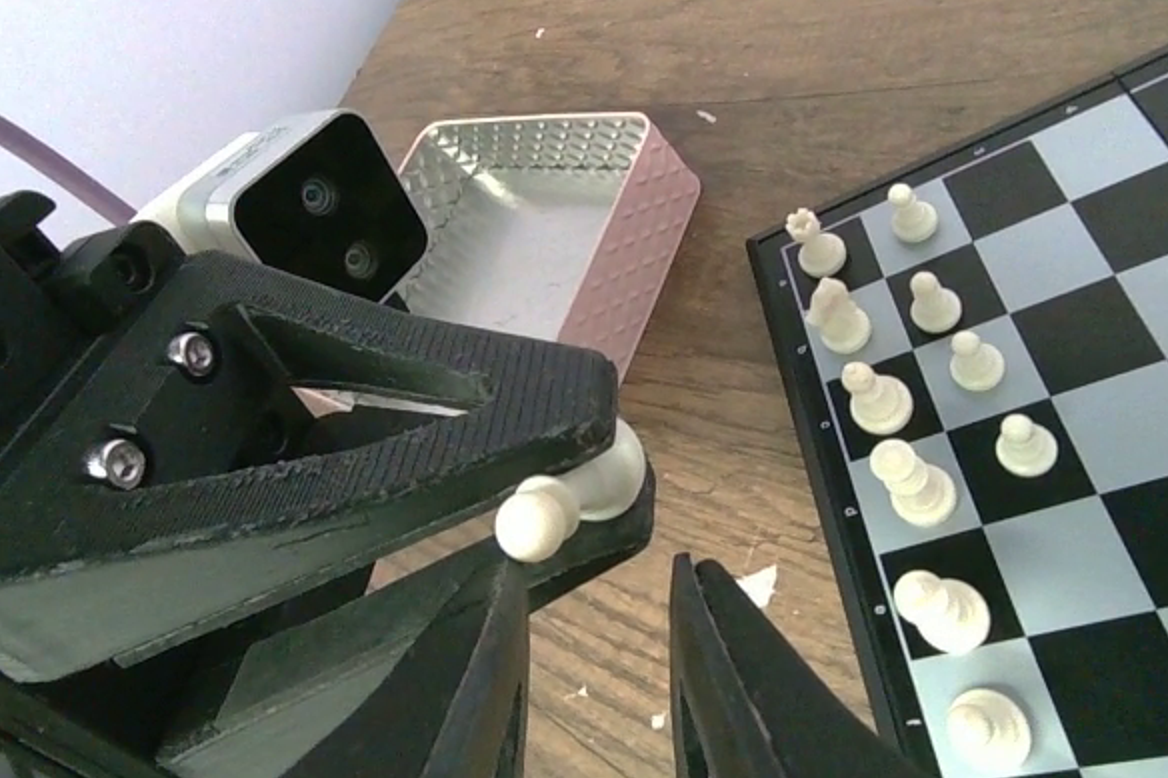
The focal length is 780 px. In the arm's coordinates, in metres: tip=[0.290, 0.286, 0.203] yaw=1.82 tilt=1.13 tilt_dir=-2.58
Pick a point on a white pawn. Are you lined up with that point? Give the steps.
White pawn: pixel (1025, 445)
Going straight down, the gripper lands at: (597, 607)
Offset right in the image ≈ 0.045 m
Offset up in the image ≈ 0.073 m
Image right, in the arm's axes = (cos(yaw), sin(yaw)) = (cos(1.82), sin(1.82)) = (-0.247, 0.969)
Image up, in the arm's axes = (-sin(yaw), cos(yaw)) = (-0.969, -0.247)
Move = offset right × image right + offset up × image up = 0.045 × (-0.247, 0.969) + 0.073 × (-0.969, -0.247) = (-0.082, 0.026) m
Target = tip + move = (0.290, 0.286) + (-0.082, 0.026) = (0.208, 0.312) m
Distance to move = √((-0.082)² + 0.026²) = 0.086 m
Lined up (within 0.02 m)? 0.086 ≥ 0.02, so no
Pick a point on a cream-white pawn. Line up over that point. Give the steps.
Cream-white pawn: pixel (977, 367)
Going straight down, the gripper lands at: (597, 607)
Offset right in the image ≈ 0.039 m
Offset up in the image ≈ 0.102 m
Image right, in the arm's axes = (cos(yaw), sin(yaw)) = (cos(1.82), sin(1.82)) = (-0.247, 0.969)
Image up, in the arm's axes = (-sin(yaw), cos(yaw)) = (-0.969, -0.247)
Move = offset right × image right + offset up × image up = 0.039 × (-0.247, 0.969) + 0.102 × (-0.969, -0.247) = (-0.108, 0.013) m
Target = tip + move = (0.290, 0.286) + (-0.108, 0.013) = (0.182, 0.299) m
Distance to move = √((-0.108)² + 0.013²) = 0.109 m
Lined up already (within 0.02 m)? 0.109 ≥ 0.02, so no
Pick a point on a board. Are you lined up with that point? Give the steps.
Board: pixel (1079, 245)
Going straight down, the gripper lands at: (597, 607)
Offset right in the image ≈ 0.078 m
Offset up in the image ≈ 0.140 m
Image right, in the arm's axes = (cos(yaw), sin(yaw)) = (cos(1.82), sin(1.82)) = (-0.247, 0.969)
Image up, in the arm's axes = (-sin(yaw), cos(yaw)) = (-0.969, -0.247)
Move = offset right × image right + offset up × image up = 0.078 × (-0.247, 0.969) + 0.140 × (-0.969, -0.247) = (-0.155, 0.041) m
Target = tip + move = (0.290, 0.286) + (-0.155, 0.041) = (0.135, 0.327) m
Distance to move = √((-0.155)² + 0.041²) = 0.160 m
Lined up (within 0.02 m)? 0.160 ≥ 0.02, so no
